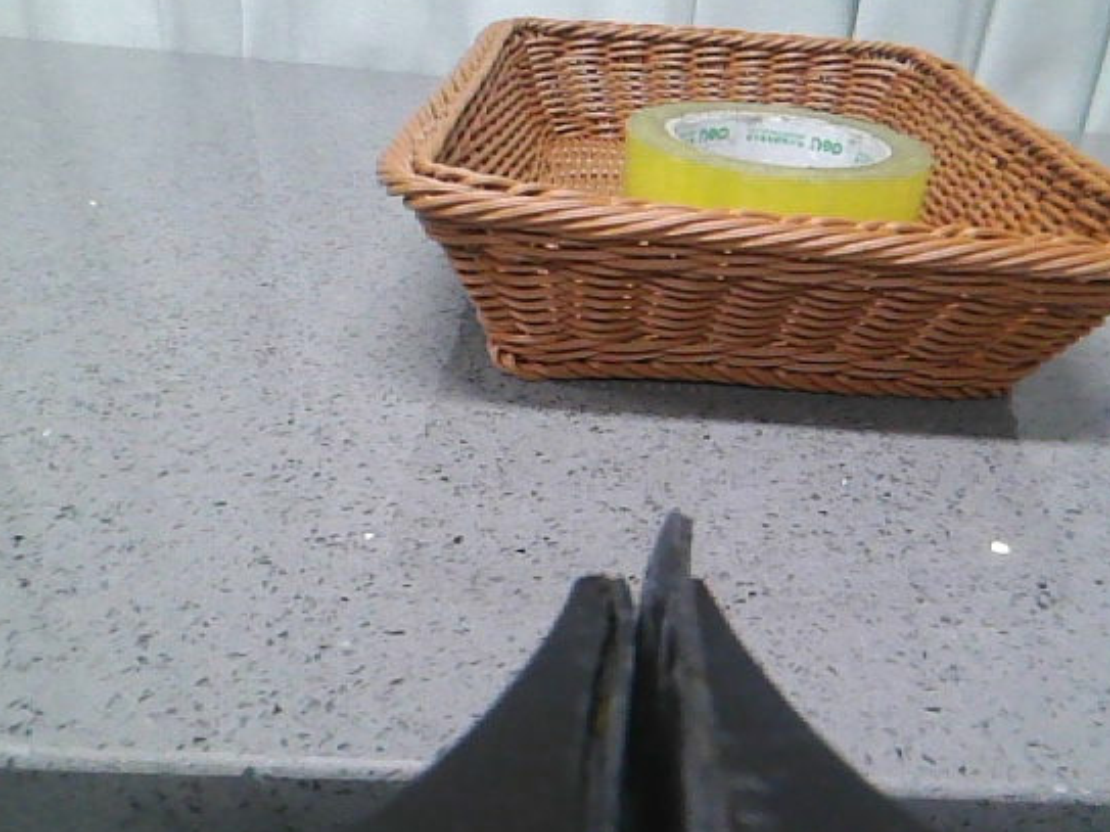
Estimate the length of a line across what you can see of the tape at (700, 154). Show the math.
Real size ≈ 10.3 cm
Opposite edges: (627, 146), (928, 172)
Size in the image = √((928 - 627)² + (172 - 146)²) = 302 px
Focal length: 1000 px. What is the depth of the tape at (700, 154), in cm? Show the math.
Distance = focal length × real size / size in the image = 1000 × 10.3 / 302 = 34.1 cm
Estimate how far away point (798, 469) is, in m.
0.28
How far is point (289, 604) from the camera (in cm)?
21.7
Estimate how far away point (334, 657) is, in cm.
20.4
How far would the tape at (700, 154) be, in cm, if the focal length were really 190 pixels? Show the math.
Distance = focal length × real size / size in the image = 190 × 10.3 / 302 = 6.5 cm
